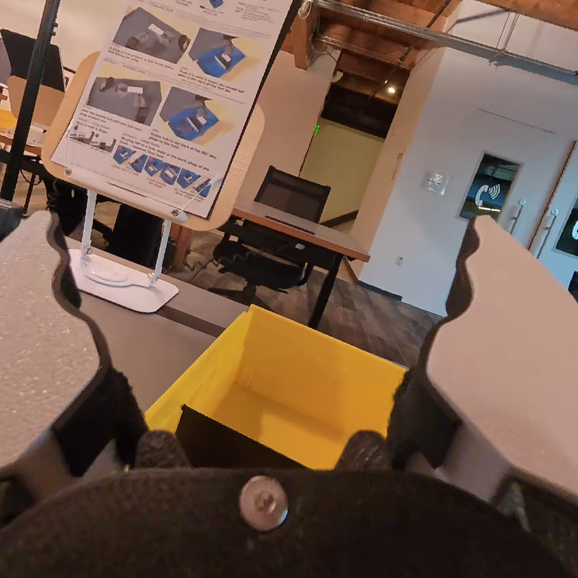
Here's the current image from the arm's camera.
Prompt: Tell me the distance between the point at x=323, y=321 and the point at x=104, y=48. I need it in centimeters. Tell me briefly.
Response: I'd say 273.0 cm.

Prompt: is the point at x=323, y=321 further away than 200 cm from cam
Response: yes

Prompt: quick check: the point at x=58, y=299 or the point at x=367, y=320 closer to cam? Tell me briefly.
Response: It's the point at x=58, y=299.

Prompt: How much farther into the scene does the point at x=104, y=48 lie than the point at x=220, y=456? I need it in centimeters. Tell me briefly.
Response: Roughly 28.7 cm farther from the camera.

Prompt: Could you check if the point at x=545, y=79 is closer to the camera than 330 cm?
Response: no

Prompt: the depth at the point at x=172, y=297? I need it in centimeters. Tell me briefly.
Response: Its depth is about 72.0 cm.

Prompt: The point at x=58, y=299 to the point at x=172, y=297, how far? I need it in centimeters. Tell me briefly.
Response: Looks like 65.7 cm.

